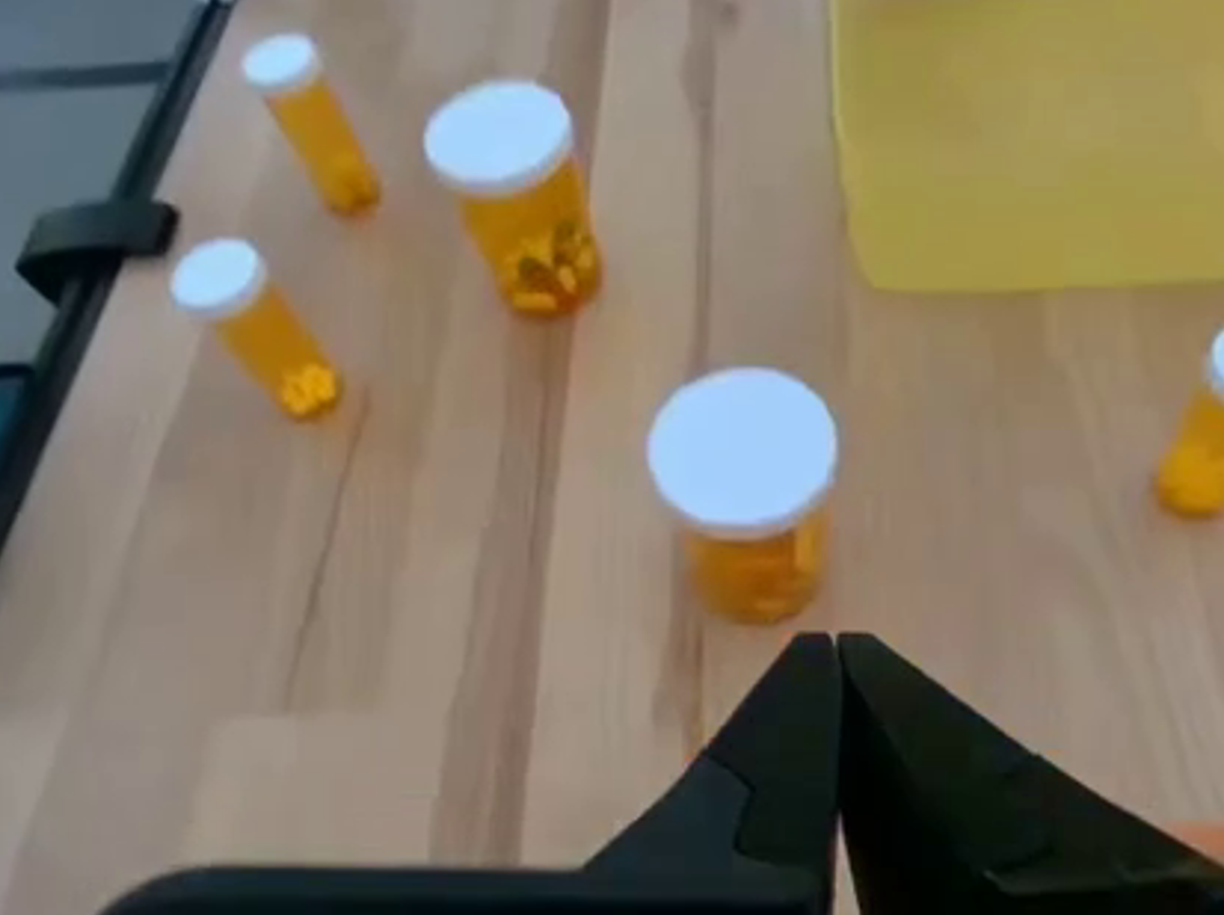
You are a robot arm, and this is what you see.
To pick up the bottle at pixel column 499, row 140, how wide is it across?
3.9 cm.

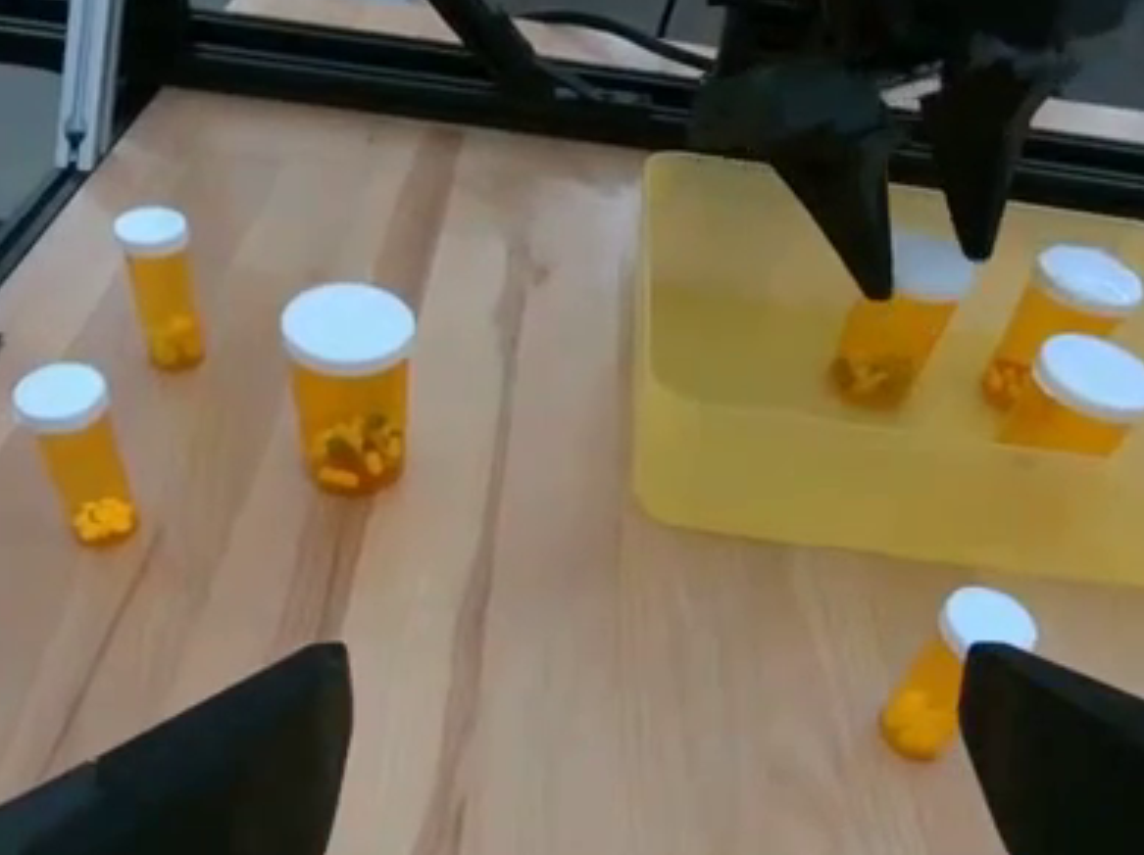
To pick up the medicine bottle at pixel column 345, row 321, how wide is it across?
3.8 cm.

